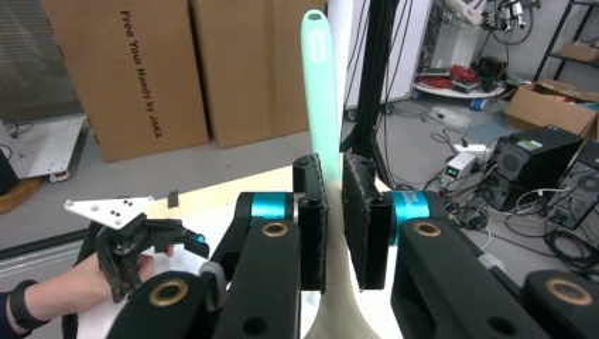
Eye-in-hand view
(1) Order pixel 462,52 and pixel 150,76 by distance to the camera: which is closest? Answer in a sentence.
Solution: Pixel 150,76 is closer to the camera.
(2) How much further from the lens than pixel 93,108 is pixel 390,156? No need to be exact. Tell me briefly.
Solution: About 0.4 m further away.
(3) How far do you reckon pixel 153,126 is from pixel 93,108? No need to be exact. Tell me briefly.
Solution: Roughly 0.3 m.
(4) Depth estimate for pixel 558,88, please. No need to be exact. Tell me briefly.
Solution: Roughly 2.4 m.
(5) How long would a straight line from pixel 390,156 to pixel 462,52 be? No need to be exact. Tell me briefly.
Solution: Just about 1.5 m.
